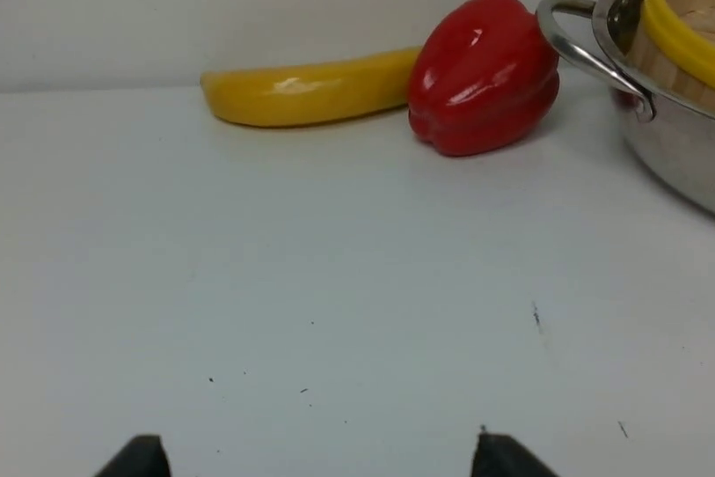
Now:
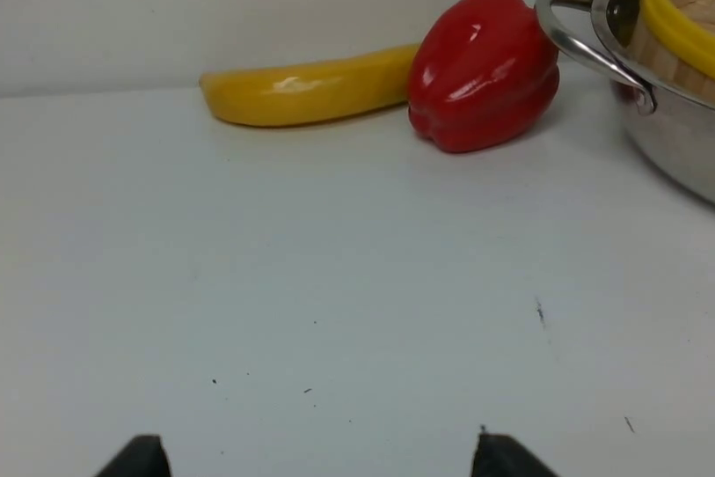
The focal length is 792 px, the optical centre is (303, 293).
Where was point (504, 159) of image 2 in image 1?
[503, 164]
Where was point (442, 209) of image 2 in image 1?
[441, 212]
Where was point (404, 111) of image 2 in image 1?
[404, 114]
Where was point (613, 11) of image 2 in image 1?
[613, 18]
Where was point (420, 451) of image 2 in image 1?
[416, 453]
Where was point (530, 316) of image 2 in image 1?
[527, 320]
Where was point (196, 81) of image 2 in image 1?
[197, 80]
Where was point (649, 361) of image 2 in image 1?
[644, 367]
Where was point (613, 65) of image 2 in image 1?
[613, 72]
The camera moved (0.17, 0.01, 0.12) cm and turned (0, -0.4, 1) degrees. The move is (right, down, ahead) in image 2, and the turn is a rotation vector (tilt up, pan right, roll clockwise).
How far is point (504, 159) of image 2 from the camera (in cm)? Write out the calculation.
In image 1: (503, 164)
Lens distortion: small
Without the rotation = (503, 164) rotated by (0, 0.4, -1) degrees = (507, 160)
Parallax in x = 507 - 504 = 3 px, too small to triangulate
Depth by eye ~ 46.5 cm
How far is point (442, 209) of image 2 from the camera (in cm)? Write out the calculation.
In image 1: (441, 212)
Lens distortion: small
Without the rotation = (441, 212) rotated by (0, 0.4, -1) degrees = (445, 209)
Parallax in x = 445 - 442 = 3 px, too small to triangulate
Depth by eye ~ 42.8 cm
